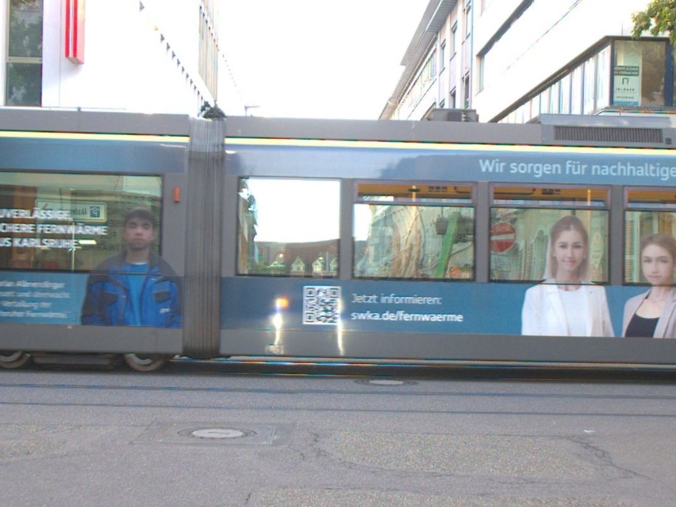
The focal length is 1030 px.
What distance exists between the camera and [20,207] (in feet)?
51.5

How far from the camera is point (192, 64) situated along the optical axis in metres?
37.7

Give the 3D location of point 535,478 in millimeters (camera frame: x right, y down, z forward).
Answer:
(1455, 1574, 7557)

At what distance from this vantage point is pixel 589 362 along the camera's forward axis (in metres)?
13.5

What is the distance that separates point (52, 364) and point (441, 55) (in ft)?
148

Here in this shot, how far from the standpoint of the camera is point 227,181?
44.4ft

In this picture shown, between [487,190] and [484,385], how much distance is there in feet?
7.97

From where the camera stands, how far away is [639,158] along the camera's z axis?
13649 millimetres

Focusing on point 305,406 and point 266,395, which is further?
point 266,395

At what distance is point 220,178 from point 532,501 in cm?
768

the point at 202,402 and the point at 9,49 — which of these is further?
the point at 9,49

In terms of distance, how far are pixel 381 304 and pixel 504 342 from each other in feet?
5.51

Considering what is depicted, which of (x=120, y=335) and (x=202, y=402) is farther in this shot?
(x=120, y=335)

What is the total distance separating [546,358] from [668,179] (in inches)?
110

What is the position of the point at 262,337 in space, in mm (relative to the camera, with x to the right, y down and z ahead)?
(-985, 1041, 13386)

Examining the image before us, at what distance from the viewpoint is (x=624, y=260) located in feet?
44.7

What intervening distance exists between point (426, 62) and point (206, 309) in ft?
166

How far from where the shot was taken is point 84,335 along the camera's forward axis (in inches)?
525

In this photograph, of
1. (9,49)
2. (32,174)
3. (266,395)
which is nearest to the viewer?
(266,395)

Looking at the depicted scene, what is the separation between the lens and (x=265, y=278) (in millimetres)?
13386

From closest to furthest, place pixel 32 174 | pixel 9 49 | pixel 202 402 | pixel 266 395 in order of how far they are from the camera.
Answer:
1. pixel 202 402
2. pixel 266 395
3. pixel 32 174
4. pixel 9 49

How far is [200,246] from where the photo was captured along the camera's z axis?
13.4 m

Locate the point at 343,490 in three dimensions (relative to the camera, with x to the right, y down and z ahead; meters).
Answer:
(0.04, 1.53, 6.92)
